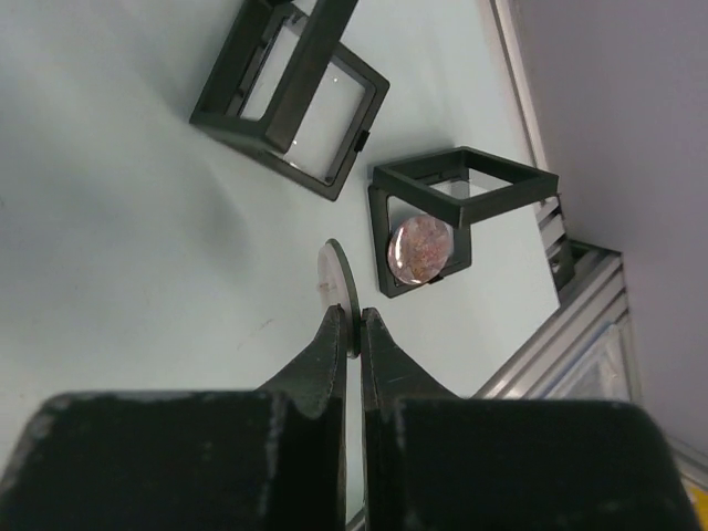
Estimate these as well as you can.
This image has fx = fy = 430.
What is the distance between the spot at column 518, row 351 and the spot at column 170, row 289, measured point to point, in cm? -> Around 28.2 centimetres.
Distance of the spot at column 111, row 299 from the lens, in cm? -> Around 18.9 centimetres.
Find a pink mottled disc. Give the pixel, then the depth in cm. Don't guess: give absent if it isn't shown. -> column 419, row 248, 25.5 centimetres
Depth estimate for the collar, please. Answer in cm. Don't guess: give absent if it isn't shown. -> absent
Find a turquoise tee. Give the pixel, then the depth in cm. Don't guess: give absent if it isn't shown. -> absent
